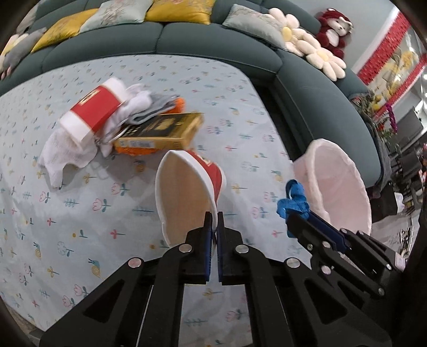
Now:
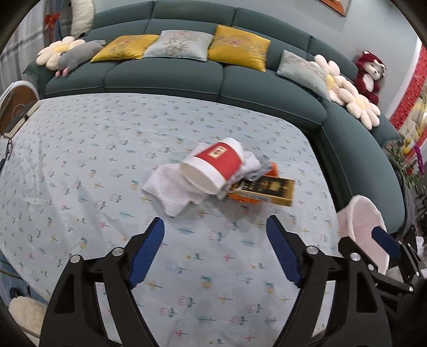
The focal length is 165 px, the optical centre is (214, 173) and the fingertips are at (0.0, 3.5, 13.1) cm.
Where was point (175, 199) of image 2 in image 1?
[56, 166]
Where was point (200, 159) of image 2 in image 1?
[70, 112]
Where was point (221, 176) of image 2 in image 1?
[85, 126]
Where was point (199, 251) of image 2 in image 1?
[83, 227]
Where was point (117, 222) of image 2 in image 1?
[21, 205]
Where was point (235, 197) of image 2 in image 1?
[122, 150]
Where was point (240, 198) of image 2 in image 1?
[127, 150]
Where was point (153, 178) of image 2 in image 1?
[44, 149]
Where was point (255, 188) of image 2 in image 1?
[138, 132]
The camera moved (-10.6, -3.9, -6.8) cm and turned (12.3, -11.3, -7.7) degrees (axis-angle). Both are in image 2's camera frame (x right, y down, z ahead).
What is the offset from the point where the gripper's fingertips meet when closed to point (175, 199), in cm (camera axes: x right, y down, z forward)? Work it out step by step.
Same point in image 1: (56, 166)
Lens distortion: too large to triangulate
Depth by eye ≈ 23.5 cm
Right of the camera = (x - centre x) · depth / focal length = (175 - 214) · 23.5 / 165 = -5.6 cm
Down from the camera = (y - centre y) · depth / focal length = (199 - 173) · 23.5 / 165 = 3.7 cm
From the fingertips = (right, down, depth) - fingertips = (-5.6, 3.7, 23.5) - (0.0, 3.5, 13.1) = (-5.6, 0.2, 10.4) cm
Between the fingers? no
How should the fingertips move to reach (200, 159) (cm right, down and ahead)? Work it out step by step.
Same point in image 1: (70, 112)
Lens distortion: too large to triangulate
Depth by eye ≈ 22.9 cm
Right of the camera = (x - centre x) · depth / focal length = (200 - 214) · 22.9 / 165 = -1.9 cm
Down from the camera = (y - centre y) · depth / focal length = (159 - 173) · 22.9 / 165 = -1.9 cm
From the fingertips = (right, down, depth) - fingertips = (-1.9, -1.9, 22.9) - (0.0, 3.5, 13.1) = (-1.9, -5.4, 9.8) cm
Between the fingers? no
